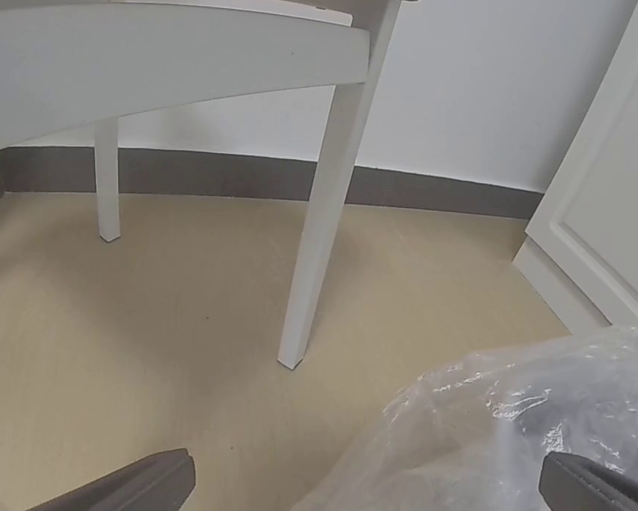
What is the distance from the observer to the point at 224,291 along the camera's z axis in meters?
0.567

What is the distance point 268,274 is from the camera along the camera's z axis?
619 millimetres

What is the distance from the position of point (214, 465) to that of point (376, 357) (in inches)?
10.24

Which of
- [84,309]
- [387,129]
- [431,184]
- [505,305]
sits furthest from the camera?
[431,184]

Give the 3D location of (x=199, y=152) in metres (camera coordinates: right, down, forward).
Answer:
(-0.228, -0.193, 0.710)

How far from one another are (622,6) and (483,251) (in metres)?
0.687

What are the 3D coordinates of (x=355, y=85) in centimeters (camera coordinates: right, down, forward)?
(2.6, -13.1, 28.2)

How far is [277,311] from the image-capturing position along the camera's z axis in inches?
21.98

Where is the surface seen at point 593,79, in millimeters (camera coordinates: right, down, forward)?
(669, -446, 763)

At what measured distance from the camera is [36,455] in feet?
1.047

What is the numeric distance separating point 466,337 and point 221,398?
1.288 feet

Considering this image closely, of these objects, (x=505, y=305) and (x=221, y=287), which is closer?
(x=221, y=287)

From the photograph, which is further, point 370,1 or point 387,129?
point 387,129

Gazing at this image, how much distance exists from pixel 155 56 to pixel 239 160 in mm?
633

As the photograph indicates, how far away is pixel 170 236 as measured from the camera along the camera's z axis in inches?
25.37

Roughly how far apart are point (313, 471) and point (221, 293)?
289mm

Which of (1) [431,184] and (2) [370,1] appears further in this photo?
(1) [431,184]

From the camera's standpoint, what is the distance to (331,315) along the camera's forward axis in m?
0.574

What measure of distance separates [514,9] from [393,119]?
34.3 cm

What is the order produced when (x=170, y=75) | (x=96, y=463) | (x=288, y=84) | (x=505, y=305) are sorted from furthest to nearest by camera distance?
(x=505, y=305) > (x=96, y=463) > (x=288, y=84) > (x=170, y=75)

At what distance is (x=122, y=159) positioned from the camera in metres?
0.680

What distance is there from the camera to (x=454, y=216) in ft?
3.068

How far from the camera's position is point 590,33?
26.87 inches
